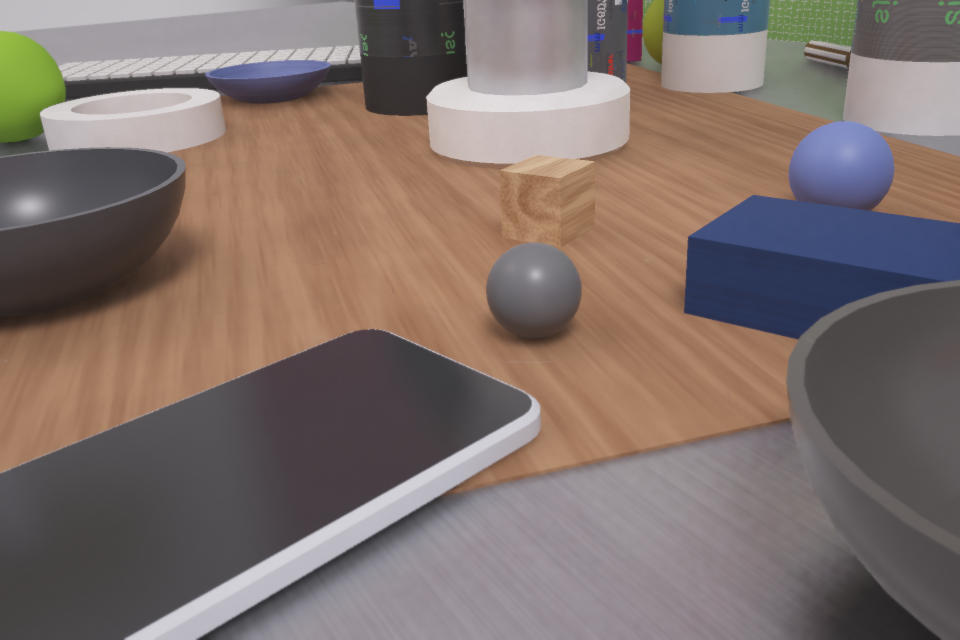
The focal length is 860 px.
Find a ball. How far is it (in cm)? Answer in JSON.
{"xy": [842, 166], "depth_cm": 33.3}
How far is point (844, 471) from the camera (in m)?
0.131
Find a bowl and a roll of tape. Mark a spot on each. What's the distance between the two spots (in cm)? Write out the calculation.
Bowl: at (269, 85), depth ~ 65.7 cm
Roll of tape: at (136, 127), depth ~ 52.7 cm
Gap in the image plane ~ 7.8 cm
Depth gap = 65.7 - 52.7 = 13.0 cm
Straight-line distance = sqrt(gap in the image plane**2 + depth gap**2) = sqrt(7.8**2 + 13.0**2) = 15.2 cm
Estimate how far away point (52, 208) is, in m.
0.366
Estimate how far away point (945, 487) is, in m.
0.183
